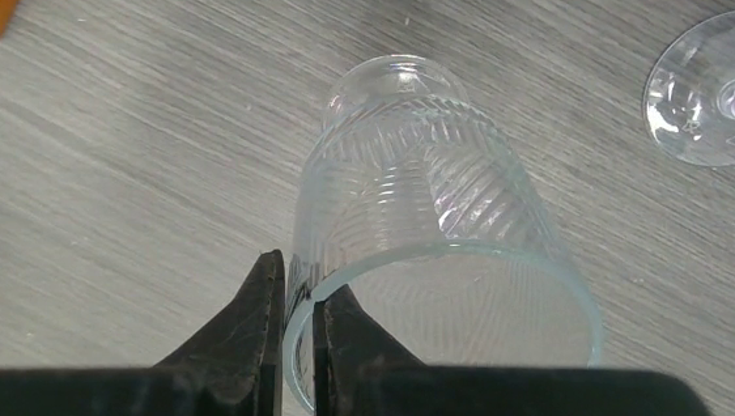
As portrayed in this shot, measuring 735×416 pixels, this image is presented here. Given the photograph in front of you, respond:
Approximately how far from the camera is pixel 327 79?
267mm

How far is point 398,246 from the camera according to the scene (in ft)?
0.378

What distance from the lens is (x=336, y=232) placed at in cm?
12.6

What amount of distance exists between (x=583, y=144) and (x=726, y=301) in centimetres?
11.4

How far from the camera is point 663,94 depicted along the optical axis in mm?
260

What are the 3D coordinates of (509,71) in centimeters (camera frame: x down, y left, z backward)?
(-6.1, -6.3, -26.0)

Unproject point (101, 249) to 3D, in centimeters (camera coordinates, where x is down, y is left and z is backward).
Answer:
(2.4, 15.5, -31.5)

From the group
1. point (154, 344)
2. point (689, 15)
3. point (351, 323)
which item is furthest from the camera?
point (154, 344)

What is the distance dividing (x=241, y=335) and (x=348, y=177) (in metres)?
0.060

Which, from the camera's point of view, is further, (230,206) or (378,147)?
(230,206)

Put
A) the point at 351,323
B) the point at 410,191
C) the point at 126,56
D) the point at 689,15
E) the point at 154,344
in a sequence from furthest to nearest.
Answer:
the point at 154,344 > the point at 126,56 > the point at 689,15 > the point at 410,191 > the point at 351,323

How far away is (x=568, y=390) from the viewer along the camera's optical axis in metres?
0.035

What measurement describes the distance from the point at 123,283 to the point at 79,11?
0.155 metres

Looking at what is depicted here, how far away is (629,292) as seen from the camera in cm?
30.3

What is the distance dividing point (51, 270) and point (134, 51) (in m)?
0.150

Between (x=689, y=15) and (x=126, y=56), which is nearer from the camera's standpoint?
(x=689, y=15)

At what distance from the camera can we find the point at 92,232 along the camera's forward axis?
311 mm

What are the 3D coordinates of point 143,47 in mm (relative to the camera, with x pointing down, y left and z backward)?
(-78, 110, -265)

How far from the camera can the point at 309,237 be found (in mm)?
134

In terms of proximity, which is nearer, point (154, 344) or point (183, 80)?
point (183, 80)

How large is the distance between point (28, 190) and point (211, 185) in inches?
4.34

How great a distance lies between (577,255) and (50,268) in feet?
0.979

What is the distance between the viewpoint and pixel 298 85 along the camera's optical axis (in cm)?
26.9
